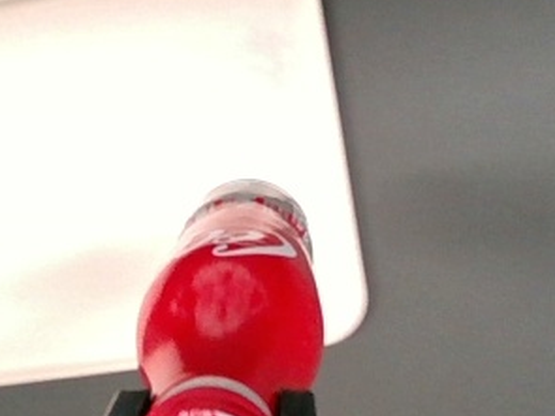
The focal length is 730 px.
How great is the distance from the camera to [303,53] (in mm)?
465

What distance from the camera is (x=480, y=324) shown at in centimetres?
49.9

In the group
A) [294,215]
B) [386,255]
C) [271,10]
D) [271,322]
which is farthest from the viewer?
[386,255]

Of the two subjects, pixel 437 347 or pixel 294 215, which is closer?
pixel 294 215

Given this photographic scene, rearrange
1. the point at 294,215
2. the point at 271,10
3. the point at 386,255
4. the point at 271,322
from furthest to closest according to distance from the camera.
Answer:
1. the point at 386,255
2. the point at 271,10
3. the point at 294,215
4. the point at 271,322

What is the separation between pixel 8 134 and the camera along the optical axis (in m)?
0.486

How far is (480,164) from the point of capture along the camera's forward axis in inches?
18.79

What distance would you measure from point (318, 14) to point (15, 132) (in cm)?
21.9

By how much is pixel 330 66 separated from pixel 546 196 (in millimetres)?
165

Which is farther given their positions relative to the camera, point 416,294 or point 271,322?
point 416,294

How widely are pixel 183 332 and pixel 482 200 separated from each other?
34.9 centimetres

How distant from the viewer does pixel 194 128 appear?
479 millimetres

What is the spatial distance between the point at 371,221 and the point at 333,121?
0.072 m

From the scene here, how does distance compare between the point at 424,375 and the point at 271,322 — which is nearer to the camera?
the point at 271,322

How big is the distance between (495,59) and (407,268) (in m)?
0.148

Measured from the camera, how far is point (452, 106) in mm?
471

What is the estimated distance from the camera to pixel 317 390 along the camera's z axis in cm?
51.5

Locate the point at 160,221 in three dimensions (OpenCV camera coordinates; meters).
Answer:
(-0.080, 0.009, 0.493)

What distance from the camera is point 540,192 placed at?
18.86 inches

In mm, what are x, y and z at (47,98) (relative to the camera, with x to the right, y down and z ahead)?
(-155, -74, 480)

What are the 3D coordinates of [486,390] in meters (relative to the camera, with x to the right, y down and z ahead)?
(0.143, 0.125, 0.508)

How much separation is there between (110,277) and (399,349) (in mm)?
206

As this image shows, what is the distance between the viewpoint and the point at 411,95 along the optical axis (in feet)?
1.543
